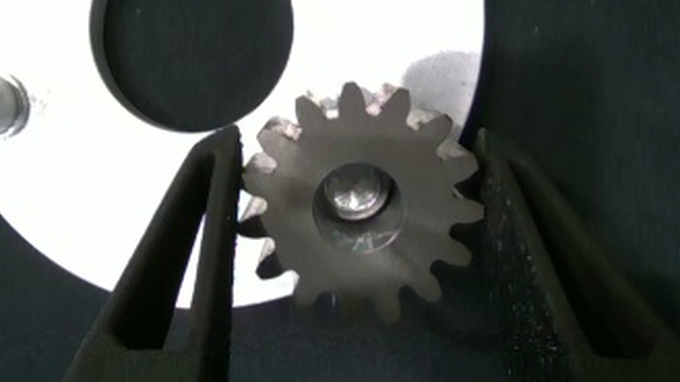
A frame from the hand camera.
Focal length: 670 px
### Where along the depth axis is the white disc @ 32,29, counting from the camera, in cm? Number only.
16.1

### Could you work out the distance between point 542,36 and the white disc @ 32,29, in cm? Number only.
12.3

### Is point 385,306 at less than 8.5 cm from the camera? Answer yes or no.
no

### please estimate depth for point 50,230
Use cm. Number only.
16.5

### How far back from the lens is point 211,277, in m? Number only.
0.087

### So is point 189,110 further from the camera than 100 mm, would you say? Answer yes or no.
yes

